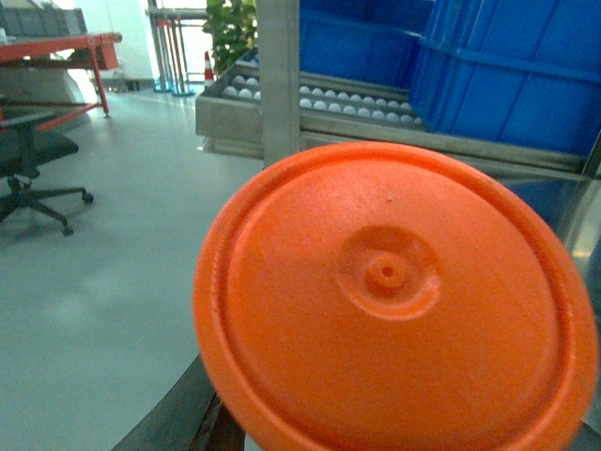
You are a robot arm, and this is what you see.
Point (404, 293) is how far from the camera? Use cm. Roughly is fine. 7
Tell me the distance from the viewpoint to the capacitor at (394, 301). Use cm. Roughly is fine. 7
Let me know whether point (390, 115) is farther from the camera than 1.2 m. nope
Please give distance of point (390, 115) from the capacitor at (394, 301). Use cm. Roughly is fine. 92
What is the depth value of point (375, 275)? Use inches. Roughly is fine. 3
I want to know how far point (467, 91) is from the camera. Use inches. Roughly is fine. 29
